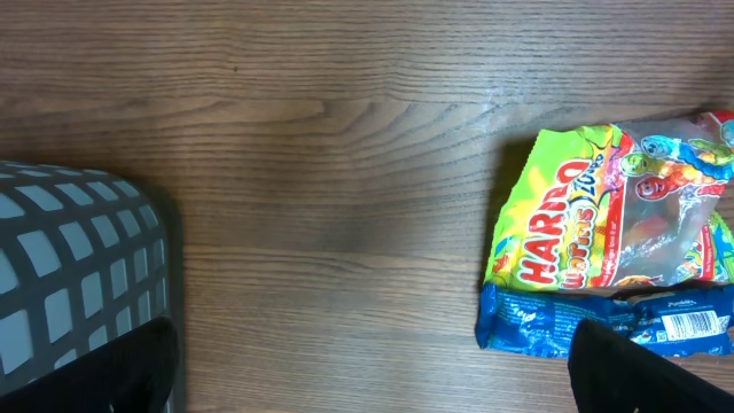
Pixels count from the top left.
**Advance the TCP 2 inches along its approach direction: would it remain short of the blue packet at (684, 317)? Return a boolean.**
true

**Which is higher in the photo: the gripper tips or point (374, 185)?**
point (374, 185)

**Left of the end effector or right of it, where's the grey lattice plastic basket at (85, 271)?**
left

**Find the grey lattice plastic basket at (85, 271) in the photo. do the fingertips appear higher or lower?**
lower

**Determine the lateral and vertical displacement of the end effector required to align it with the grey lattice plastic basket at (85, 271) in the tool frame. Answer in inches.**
5.9 to the left / 1.7 down

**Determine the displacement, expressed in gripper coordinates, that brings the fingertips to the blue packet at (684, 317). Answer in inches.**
8.9 to the right / 4.5 down / 5.2 forward

